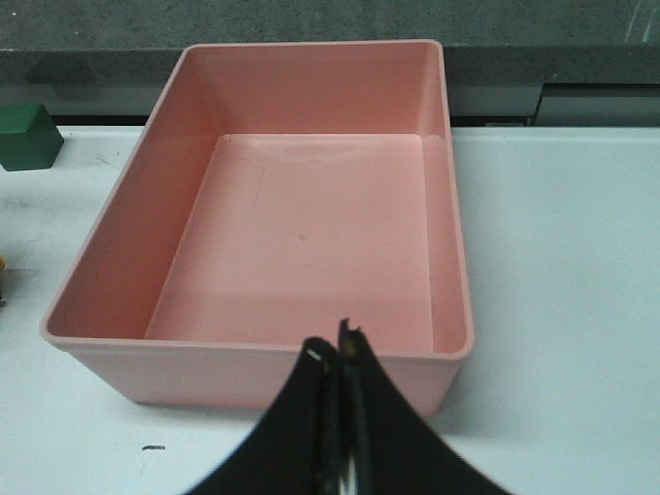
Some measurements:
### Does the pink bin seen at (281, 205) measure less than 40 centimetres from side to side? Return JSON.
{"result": true}

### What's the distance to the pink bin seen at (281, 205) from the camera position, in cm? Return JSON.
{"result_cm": 47.3}

